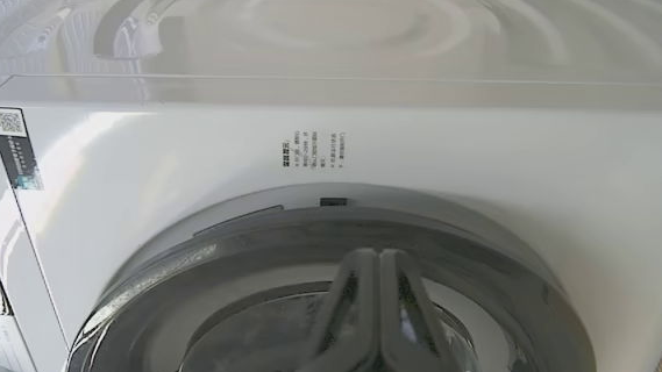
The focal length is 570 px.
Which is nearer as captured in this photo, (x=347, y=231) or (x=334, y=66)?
(x=347, y=231)

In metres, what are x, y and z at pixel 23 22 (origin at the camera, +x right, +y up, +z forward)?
(-0.271, 0.145, 0.510)

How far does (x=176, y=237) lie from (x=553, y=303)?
277 millimetres

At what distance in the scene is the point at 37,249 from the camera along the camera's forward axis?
1.466 feet

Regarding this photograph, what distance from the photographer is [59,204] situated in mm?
423

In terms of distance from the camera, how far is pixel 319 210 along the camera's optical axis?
1.284 ft

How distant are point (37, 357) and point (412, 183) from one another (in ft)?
1.212

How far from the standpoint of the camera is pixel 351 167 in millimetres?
404

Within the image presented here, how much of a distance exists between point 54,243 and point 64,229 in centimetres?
1.8

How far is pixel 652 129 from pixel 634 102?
0.074 feet

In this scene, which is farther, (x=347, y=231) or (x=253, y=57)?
(x=253, y=57)

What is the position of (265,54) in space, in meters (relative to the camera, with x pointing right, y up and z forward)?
(-0.051, 0.106, 0.457)

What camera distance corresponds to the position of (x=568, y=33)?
0.515m

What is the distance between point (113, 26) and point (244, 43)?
12.7 cm

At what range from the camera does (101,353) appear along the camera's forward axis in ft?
1.441

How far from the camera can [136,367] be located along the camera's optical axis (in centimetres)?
46.6

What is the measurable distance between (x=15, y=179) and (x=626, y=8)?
59.3 cm

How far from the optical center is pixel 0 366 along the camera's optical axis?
1.734 feet

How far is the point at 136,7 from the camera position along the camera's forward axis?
21.83 inches

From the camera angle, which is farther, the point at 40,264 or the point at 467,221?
the point at 40,264

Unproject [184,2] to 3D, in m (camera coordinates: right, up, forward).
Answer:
(-0.144, 0.182, 0.565)
